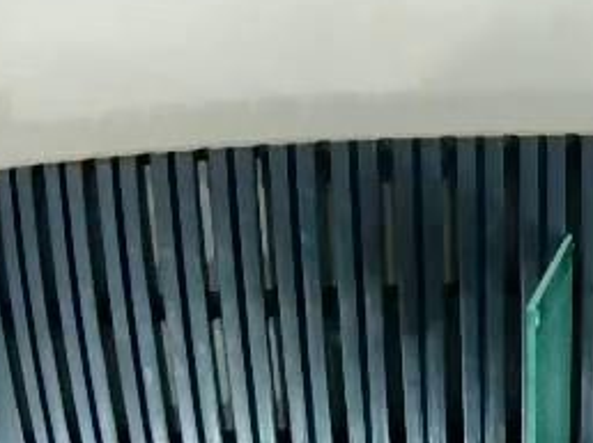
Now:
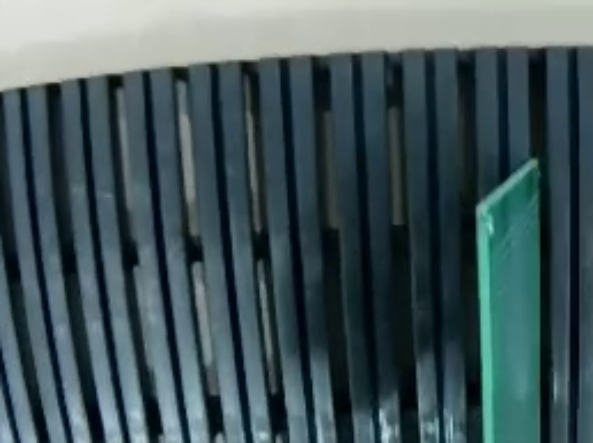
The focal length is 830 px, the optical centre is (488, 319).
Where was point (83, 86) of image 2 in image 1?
[171, 158]
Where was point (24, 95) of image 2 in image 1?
[115, 163]
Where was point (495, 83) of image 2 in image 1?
[536, 165]
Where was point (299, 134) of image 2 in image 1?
[366, 207]
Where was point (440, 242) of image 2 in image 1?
[486, 302]
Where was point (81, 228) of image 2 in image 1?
[169, 283]
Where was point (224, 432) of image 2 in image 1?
out of view
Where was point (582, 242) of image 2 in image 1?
out of view
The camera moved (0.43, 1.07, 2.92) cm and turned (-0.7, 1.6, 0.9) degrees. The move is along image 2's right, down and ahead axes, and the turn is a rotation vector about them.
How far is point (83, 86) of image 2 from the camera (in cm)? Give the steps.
Match in image 1: (171, 158)
Lens distortion: too large to triangulate
Depth ≈ 17.0 cm
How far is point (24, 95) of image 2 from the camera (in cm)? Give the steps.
Match in image 1: (115, 163)
Lens distortion: too large to triangulate
Depth ≈ 16.9 cm
